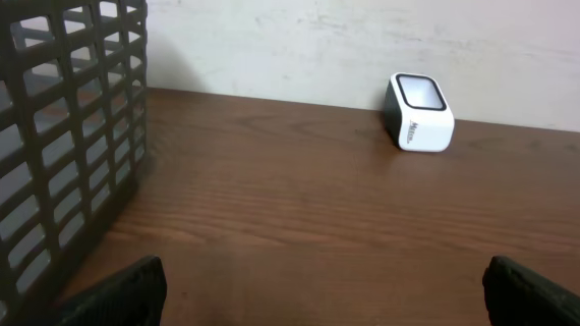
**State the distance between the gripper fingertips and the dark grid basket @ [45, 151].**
19.7 cm

